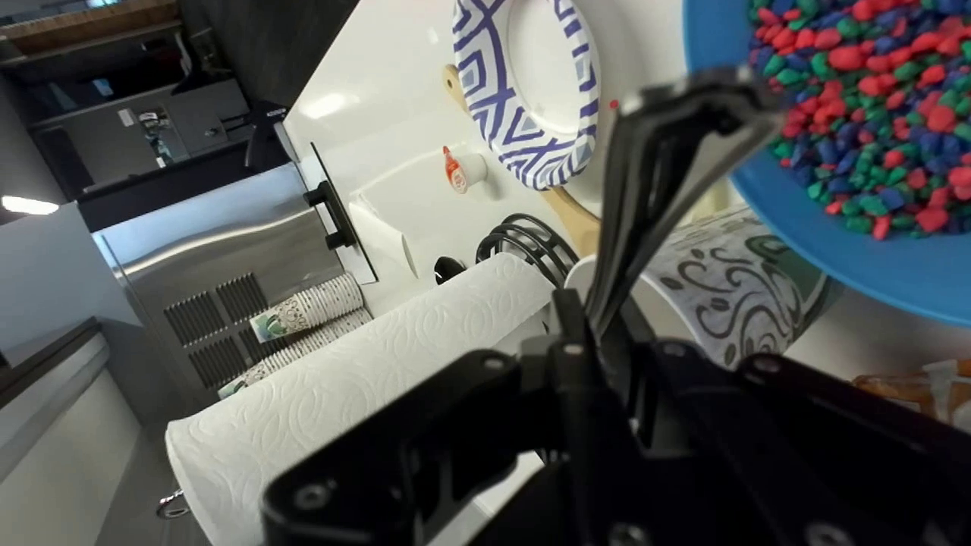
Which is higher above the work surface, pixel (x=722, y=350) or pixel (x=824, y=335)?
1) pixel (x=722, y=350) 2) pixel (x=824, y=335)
1)
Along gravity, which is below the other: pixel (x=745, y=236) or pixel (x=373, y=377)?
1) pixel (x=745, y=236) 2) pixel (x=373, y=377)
1)
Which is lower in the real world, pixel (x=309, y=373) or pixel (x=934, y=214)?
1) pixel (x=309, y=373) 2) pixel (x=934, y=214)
2)
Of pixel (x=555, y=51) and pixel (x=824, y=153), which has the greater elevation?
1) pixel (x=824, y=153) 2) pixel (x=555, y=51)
1)
